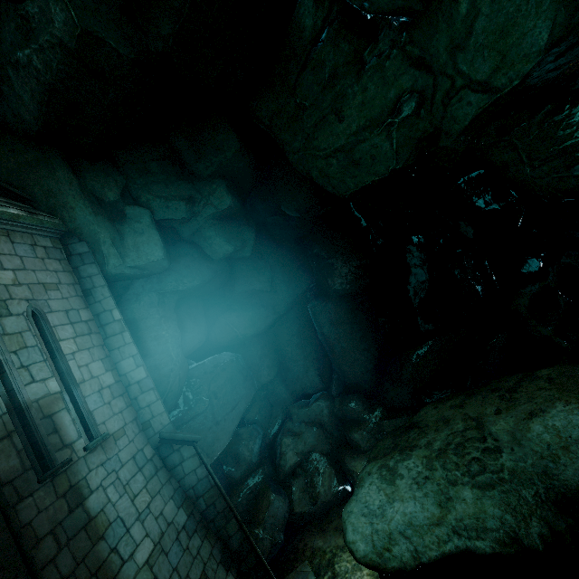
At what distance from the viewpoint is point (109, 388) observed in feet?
22.1

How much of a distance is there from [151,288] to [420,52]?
8.74m

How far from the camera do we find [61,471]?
16.6ft

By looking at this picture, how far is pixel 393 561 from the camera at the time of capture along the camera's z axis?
4738 mm

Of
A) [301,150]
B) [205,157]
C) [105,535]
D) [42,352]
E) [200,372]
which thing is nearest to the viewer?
[105,535]

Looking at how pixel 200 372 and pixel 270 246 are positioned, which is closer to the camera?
pixel 200 372

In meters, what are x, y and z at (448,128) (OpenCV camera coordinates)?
(3.13, -3.18, 5.71)

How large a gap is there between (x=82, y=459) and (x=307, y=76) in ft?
31.2

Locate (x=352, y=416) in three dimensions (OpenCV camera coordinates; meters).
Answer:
(3.24, 6.54, 14.91)

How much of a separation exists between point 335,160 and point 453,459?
286 inches

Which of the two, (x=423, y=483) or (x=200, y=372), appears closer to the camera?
(x=423, y=483)

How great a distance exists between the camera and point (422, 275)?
14969 mm

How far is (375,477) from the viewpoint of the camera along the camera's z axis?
6.09 metres

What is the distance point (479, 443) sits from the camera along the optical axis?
223 inches

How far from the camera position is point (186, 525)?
22.1 feet

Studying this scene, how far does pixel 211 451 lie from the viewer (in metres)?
10.9

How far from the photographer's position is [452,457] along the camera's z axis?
5676 mm

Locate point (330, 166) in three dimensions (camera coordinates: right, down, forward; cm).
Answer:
(112, -332, 785)

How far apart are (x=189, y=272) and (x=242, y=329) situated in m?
4.77

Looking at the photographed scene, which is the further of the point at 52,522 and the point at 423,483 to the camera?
the point at 423,483

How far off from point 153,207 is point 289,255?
7561 millimetres

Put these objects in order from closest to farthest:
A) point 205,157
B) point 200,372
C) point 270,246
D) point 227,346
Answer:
1. point 205,157
2. point 200,372
3. point 270,246
4. point 227,346

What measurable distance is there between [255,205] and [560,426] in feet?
37.1
